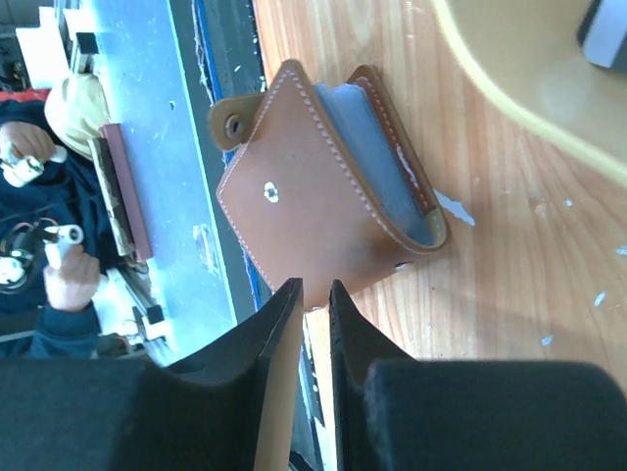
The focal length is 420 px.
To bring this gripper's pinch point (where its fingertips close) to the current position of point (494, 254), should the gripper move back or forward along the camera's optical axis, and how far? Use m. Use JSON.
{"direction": "back", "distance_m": 0.025}

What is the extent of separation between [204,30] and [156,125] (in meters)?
0.19

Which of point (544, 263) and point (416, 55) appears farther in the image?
point (416, 55)

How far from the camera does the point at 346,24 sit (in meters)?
0.16

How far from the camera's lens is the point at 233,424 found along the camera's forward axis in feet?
0.17

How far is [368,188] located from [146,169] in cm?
46.2

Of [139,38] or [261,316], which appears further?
[139,38]

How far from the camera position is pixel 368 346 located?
3.36 inches

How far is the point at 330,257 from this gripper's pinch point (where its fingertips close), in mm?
17

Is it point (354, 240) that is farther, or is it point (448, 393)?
point (354, 240)

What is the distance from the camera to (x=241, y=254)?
1.009ft

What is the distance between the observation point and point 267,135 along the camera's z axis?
159 mm

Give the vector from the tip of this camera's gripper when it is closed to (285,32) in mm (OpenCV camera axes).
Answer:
(-13, -112, 44)

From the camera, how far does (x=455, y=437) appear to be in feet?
0.10

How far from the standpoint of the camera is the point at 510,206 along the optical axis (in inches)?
4.57

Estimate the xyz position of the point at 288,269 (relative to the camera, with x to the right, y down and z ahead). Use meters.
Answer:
(-0.011, 0.015, 0.189)

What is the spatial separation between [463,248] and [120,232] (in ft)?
1.85

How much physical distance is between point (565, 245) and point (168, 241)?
0.48m

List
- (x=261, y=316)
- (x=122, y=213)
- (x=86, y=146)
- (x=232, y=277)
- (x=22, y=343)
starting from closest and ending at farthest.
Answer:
(x=261, y=316) < (x=232, y=277) < (x=122, y=213) < (x=86, y=146) < (x=22, y=343)

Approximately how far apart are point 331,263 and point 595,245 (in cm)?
8.9

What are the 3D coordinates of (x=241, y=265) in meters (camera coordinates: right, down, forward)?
(-0.053, 0.022, 0.313)

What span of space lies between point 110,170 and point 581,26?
61.6 cm

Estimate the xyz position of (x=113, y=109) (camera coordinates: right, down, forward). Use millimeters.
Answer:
(-292, -184, 623)

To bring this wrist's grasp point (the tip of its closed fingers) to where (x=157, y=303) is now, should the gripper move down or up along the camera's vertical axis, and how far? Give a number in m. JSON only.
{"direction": "down", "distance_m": 0.095}

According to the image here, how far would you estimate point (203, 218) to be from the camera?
369 mm

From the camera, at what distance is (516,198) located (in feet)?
0.37

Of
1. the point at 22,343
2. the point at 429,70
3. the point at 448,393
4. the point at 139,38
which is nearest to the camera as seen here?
the point at 448,393
